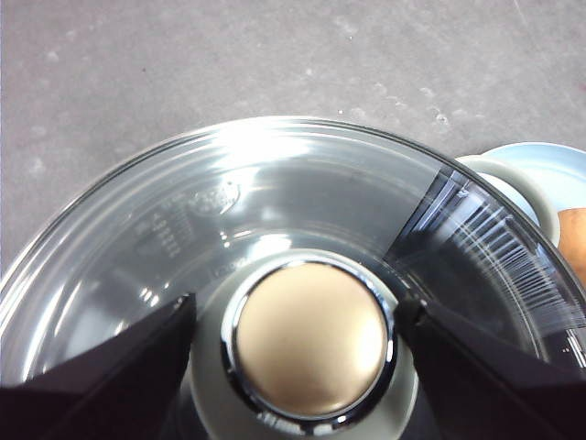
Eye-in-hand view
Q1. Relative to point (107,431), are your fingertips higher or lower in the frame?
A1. Higher.

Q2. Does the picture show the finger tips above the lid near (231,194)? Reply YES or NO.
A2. NO.

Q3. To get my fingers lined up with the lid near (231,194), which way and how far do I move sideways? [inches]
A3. Left by 1.5 in.

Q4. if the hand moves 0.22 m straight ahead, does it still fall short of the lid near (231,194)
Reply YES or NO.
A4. NO.

